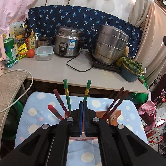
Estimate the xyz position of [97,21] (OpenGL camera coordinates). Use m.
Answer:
(0.155, 0.673, -0.671)

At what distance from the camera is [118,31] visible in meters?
0.446

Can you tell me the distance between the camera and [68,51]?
0.625m

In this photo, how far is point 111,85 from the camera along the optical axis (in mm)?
537

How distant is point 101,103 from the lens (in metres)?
0.437

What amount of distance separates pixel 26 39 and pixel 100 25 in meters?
0.714

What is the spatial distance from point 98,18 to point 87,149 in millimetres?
1059

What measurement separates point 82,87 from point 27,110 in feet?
1.180

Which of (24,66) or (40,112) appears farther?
(24,66)

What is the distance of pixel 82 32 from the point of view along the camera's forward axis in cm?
59.4

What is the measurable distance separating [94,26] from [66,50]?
17.93 inches

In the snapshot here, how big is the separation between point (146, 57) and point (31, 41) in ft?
4.469

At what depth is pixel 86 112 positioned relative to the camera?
0.309ft

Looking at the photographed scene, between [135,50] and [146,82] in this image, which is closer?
[135,50]

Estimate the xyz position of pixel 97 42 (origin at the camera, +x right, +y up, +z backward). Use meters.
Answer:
(0.117, 0.328, -0.581)

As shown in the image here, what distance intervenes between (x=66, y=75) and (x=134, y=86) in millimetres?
589

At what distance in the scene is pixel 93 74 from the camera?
58.1 cm

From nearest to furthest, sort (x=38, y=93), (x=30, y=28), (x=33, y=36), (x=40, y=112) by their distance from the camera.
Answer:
(x=40, y=112), (x=38, y=93), (x=33, y=36), (x=30, y=28)

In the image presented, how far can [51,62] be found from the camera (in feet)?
1.885

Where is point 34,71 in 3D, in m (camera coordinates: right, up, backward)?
(-0.321, 0.078, -0.456)

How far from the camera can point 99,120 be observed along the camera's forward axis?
7.5cm

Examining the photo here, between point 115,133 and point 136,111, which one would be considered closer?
point 115,133

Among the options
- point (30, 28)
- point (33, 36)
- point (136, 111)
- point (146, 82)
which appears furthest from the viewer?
point (146, 82)
